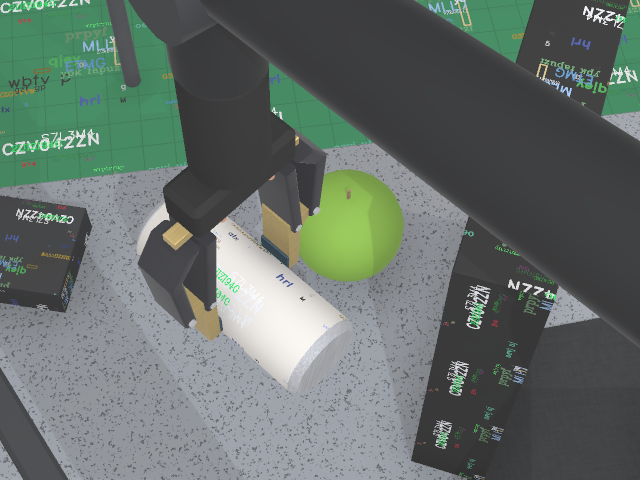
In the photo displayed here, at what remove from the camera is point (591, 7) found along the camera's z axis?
650 millimetres

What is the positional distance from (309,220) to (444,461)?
193mm

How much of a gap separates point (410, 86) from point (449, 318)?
29.5cm

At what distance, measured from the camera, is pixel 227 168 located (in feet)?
1.746

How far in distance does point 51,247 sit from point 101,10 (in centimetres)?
129.7

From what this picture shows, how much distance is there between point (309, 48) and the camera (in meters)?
0.361

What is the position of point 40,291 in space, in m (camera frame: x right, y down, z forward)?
(-0.202, 0.037, 0.842)

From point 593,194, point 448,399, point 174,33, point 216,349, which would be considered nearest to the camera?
point 593,194

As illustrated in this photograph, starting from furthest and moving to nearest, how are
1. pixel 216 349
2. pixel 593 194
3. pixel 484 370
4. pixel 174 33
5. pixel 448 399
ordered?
pixel 216 349 → pixel 448 399 → pixel 484 370 → pixel 174 33 → pixel 593 194

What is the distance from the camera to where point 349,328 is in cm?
66.0

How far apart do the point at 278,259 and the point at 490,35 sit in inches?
56.99

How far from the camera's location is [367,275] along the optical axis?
0.847 m

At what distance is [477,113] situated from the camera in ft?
1.033

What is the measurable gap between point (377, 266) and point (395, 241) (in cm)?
2.2

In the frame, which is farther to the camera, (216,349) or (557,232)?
(216,349)

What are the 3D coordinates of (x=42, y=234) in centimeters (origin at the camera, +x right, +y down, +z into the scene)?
(-20.6, -0.4, 86.5)

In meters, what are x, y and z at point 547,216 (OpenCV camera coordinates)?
(0.058, -0.006, 0.295)

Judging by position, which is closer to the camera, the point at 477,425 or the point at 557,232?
the point at 557,232

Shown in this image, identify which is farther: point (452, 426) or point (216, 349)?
point (216, 349)

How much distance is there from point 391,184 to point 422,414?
247 millimetres

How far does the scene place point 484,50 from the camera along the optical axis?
333 mm

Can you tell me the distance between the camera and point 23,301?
0.860m

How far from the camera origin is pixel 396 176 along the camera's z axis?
3.045ft
